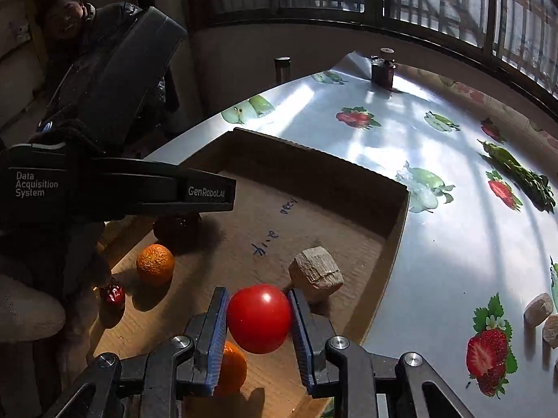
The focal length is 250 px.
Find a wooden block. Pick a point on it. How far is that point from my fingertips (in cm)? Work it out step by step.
Where the fingertips would meet: at (258, 298), depth ≈ 12.9 cm
Wooden block: at (315, 272), depth ≈ 14.9 cm
Forward = object depth - fingertip depth = 14.9 - 12.9 = 2.0 cm
Right of the fingertips ≈ 3.5 cm
Down from the fingertips ≈ -1.0 cm
Total distance = √(forward² + right² + down²) = √(2.0² + 3.5² + (-1.0)²) = 4.2 cm
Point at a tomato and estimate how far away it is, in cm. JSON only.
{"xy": [258, 316], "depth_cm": 9.8}
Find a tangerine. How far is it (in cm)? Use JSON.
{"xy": [154, 263], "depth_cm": 17.2}
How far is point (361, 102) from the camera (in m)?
0.392
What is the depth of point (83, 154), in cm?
6.7
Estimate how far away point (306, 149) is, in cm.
23.0
